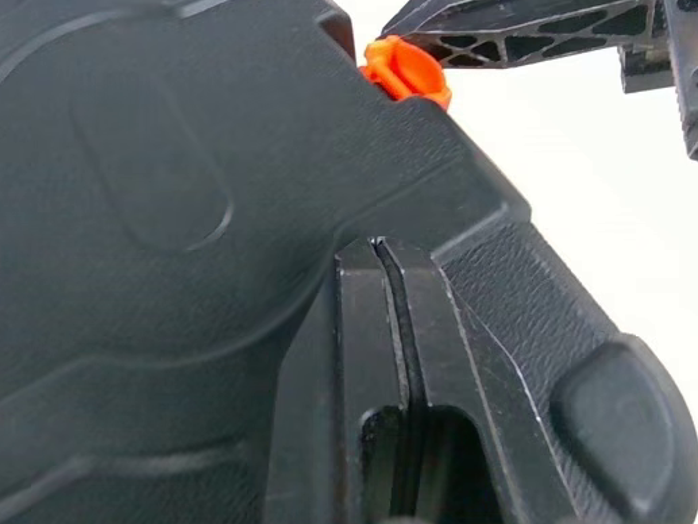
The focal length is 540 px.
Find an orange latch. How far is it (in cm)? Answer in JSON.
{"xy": [404, 72], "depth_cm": 13.9}
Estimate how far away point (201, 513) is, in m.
0.09
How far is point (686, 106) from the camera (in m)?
0.12
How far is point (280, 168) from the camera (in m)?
0.12
